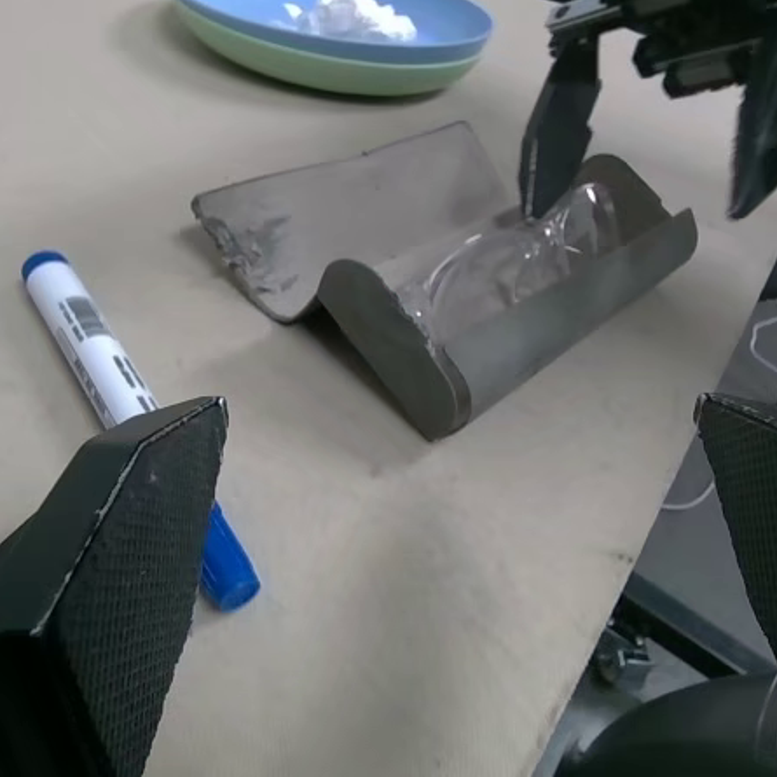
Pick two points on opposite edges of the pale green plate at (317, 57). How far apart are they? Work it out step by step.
Physical size ≈ 12.1 cm
Endpoints: (195, 35), (451, 82)
Apparent size = √((451 - 195)² + (82 - 35)²) = 260 px
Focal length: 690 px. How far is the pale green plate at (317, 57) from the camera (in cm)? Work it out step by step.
Distance = focal length × physical size / apparent size = 690 × 12.1 / 260 = 32.1 cm
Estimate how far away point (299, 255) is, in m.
0.198
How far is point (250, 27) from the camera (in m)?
0.290
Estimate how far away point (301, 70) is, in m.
0.301
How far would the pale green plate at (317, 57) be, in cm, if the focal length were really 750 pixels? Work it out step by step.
Distance = focal length × physical size / apparent size = 750 × 12.1 / 260 = 34.9 cm
